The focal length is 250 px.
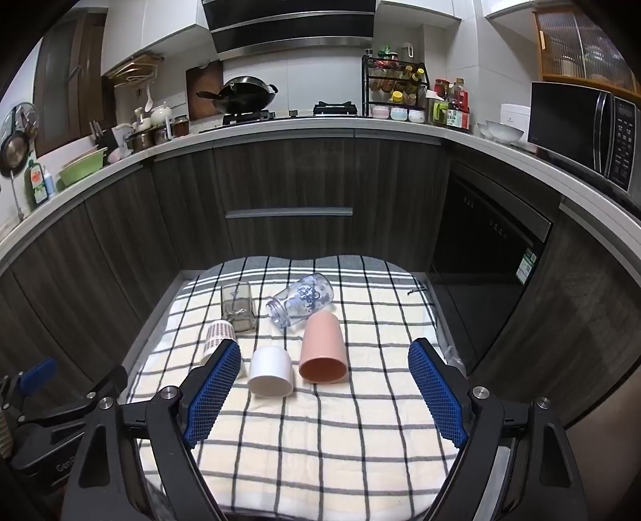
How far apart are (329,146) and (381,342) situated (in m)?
0.789

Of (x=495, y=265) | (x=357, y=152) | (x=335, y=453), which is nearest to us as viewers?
(x=335, y=453)

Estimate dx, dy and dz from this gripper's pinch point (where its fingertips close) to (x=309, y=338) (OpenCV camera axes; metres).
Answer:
(-0.024, 0.063, 0.252)

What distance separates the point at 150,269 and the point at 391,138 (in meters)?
1.278

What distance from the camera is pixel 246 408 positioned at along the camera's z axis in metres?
0.334

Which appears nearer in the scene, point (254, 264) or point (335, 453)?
point (335, 453)

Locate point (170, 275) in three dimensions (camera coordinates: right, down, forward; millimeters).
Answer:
(-881, -1, 1220)

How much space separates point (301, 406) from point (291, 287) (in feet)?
0.725

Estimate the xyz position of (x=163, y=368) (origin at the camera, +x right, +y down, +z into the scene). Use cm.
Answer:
(-31.0, 18.0, 37.7)

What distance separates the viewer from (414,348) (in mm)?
108

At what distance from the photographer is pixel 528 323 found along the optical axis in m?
0.443

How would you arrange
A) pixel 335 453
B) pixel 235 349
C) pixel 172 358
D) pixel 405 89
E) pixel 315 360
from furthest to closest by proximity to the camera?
pixel 405 89, pixel 172 358, pixel 315 360, pixel 335 453, pixel 235 349

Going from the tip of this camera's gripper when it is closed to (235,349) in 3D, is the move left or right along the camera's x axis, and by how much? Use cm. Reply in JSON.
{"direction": "left", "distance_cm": 4.3}

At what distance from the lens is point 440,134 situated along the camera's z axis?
31.17 inches

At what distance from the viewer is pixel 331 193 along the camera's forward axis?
102.1 centimetres

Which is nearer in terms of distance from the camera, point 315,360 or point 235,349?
point 235,349

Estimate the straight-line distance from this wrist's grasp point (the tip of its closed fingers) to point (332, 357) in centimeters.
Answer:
22.4

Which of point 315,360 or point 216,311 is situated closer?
point 315,360

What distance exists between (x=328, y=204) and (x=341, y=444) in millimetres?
941

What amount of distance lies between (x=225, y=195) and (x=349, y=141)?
23.76 inches

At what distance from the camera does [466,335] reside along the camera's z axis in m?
0.786

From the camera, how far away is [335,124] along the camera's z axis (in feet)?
2.686

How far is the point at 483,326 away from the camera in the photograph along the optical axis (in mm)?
671

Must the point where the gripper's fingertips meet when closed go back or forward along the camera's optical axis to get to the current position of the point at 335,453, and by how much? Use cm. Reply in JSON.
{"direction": "forward", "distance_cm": 15.0}

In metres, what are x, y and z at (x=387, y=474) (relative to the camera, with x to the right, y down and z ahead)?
(0.085, 0.271, 0.246)

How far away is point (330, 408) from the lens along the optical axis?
33.9 cm

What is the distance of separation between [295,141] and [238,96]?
417mm
